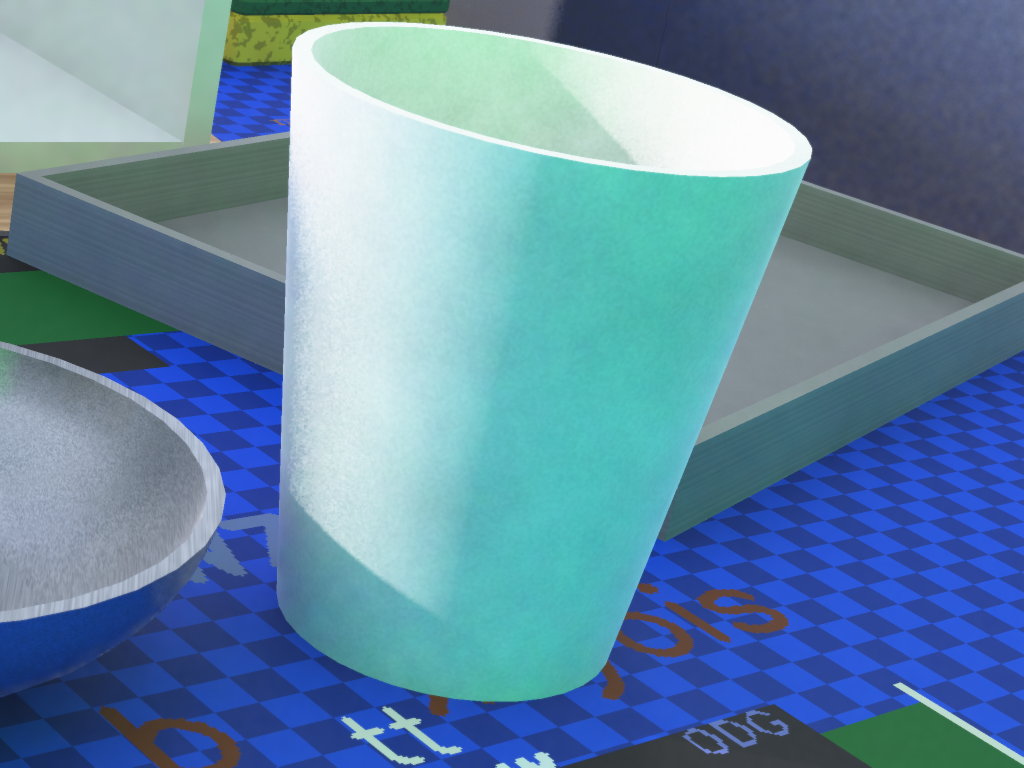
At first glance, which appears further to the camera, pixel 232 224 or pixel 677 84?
pixel 232 224

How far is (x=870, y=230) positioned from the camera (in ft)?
2.205

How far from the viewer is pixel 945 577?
45.9 centimetres

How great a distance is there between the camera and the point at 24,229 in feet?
1.730

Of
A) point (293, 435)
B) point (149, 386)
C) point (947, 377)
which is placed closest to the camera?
point (293, 435)

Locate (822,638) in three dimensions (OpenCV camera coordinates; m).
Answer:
(0.060, 0.049, 0.418)

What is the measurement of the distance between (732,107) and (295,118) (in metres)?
0.083

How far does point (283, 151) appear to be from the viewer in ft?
1.995

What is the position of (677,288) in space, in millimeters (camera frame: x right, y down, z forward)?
(26, -15, 337)

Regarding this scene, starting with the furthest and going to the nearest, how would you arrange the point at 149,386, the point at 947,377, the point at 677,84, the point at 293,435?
the point at 947,377 > the point at 149,386 > the point at 677,84 > the point at 293,435

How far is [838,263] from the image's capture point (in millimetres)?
670

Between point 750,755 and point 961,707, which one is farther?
point 961,707

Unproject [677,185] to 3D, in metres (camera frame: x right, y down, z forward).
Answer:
(0.025, -0.030, 0.326)

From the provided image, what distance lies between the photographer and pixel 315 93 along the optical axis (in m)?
0.340

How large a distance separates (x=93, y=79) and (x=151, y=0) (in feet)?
0.136

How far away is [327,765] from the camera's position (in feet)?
1.109

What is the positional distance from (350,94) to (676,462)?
8.5 cm

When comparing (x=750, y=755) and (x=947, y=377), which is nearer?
(x=750, y=755)

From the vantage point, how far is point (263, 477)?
0.437 meters

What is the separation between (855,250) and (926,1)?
241 millimetres

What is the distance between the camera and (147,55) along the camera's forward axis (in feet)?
2.081

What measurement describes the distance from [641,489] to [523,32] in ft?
2.364

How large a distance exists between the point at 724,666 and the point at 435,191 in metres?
0.120
